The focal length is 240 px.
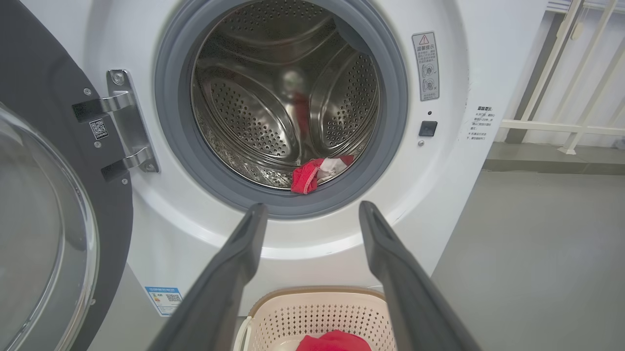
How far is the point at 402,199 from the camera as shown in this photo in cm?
38.8

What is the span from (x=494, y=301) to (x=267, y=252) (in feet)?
1.920

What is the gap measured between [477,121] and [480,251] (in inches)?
23.50

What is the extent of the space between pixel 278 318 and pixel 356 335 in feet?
0.568

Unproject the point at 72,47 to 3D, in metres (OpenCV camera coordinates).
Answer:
(-0.267, -0.135, 0.241)

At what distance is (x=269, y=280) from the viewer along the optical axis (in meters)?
0.452

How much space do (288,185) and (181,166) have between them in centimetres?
18.6

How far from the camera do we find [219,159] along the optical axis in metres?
0.413

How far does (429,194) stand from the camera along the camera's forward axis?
0.368 m

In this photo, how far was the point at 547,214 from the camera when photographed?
874mm

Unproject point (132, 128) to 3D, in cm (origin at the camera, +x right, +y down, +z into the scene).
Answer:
(-23.8, -5.2, 29.9)

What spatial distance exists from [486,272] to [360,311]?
0.425 m

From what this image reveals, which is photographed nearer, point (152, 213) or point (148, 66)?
point (148, 66)

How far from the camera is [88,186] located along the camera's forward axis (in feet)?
0.793

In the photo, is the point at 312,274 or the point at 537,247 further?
the point at 537,247

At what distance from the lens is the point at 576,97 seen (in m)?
1.182

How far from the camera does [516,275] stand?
64.1 centimetres

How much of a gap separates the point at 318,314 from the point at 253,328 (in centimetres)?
13.9

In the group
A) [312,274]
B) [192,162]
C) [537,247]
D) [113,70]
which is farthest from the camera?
[537,247]

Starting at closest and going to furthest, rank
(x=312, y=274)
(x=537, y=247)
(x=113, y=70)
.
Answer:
(x=113, y=70), (x=312, y=274), (x=537, y=247)

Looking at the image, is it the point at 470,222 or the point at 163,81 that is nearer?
the point at 163,81

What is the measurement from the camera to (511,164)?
1.179m

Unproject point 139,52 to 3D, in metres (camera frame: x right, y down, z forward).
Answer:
(-0.204, -0.136, 0.264)
